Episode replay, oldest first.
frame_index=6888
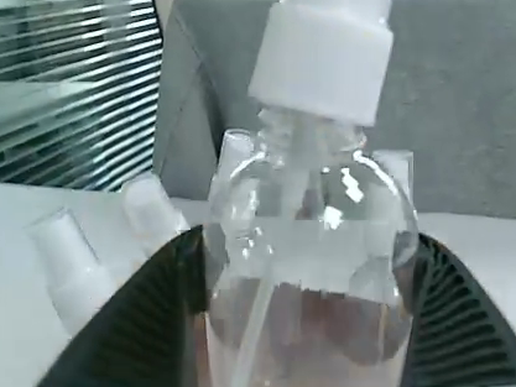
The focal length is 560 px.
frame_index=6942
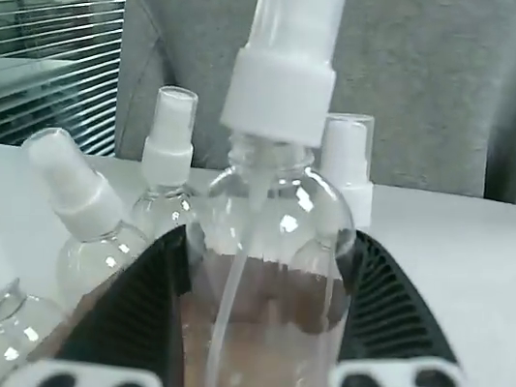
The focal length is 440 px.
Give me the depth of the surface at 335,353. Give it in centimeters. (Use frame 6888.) 11.6 centimetres
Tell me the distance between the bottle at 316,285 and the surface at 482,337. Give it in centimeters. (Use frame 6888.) 3.3 centimetres
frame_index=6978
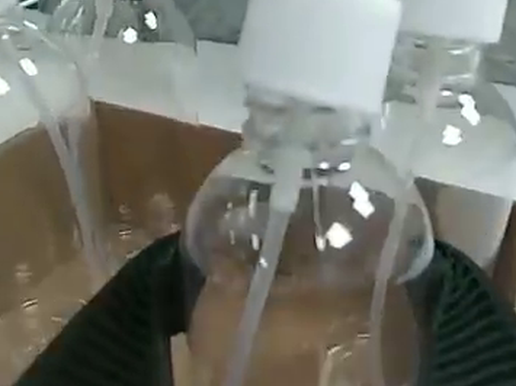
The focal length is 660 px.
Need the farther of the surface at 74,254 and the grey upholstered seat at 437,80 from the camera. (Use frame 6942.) the grey upholstered seat at 437,80
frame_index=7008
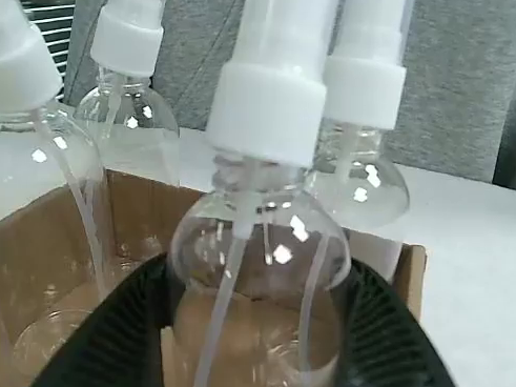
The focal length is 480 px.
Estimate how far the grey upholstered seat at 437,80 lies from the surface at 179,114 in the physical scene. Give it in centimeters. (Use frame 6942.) 24.2 centimetres
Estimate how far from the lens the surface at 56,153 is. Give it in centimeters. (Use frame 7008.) 14.2 centimetres
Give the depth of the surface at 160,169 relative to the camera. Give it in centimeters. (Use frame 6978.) 20.1 centimetres
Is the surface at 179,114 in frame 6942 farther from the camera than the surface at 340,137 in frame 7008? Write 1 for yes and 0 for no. 1
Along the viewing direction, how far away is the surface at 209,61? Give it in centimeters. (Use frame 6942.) 42.3 centimetres
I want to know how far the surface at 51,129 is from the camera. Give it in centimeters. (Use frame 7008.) 13.9 centimetres
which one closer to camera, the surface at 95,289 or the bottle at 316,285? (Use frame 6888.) the bottle at 316,285
